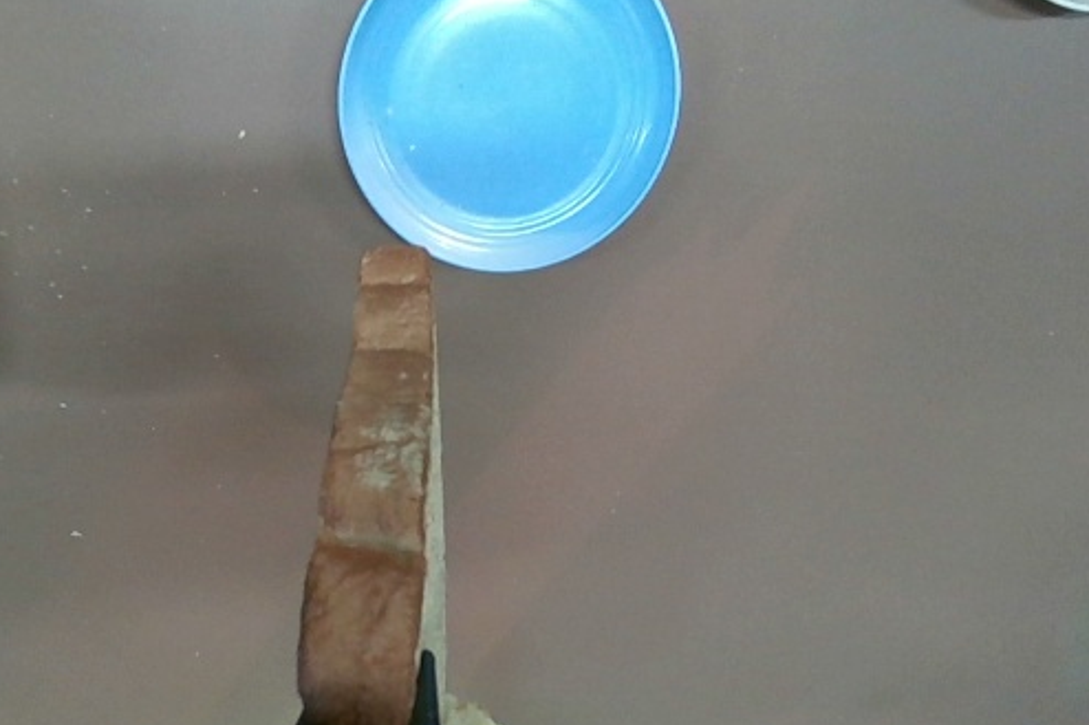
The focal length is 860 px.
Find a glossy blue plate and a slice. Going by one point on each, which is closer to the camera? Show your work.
Glossy blue plate: at (508, 93), depth ≈ 50.2 cm
Slice: at (378, 523), depth ≈ 13.1 cm
Compare the depths: 13.1 < 50.2
Answer: slice
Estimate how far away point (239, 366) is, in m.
0.559
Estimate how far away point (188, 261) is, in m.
0.526
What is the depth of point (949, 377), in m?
0.631
